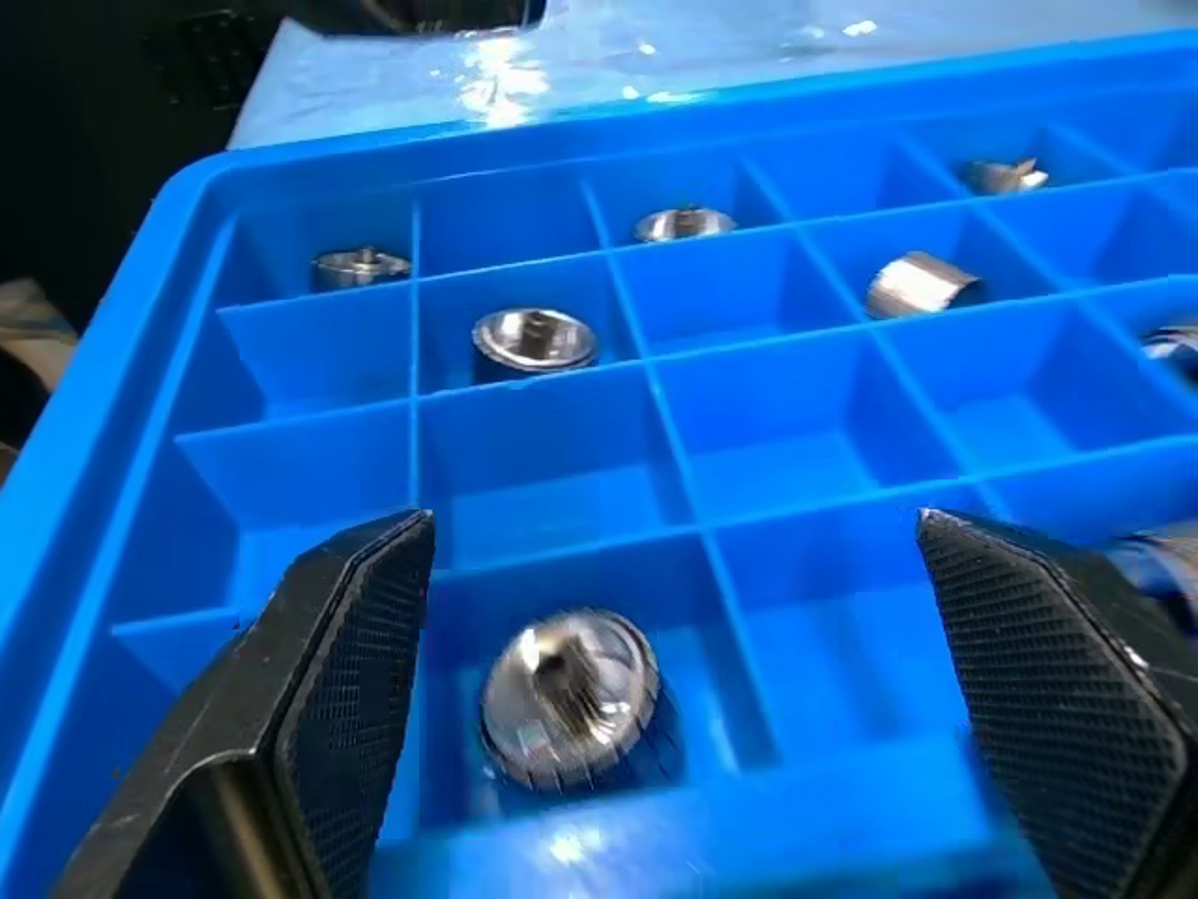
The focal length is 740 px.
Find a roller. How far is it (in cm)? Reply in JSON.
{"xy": [566, 695], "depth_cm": 13.0}
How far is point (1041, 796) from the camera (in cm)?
7.6
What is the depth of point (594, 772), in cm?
12.3
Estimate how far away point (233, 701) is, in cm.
6.1
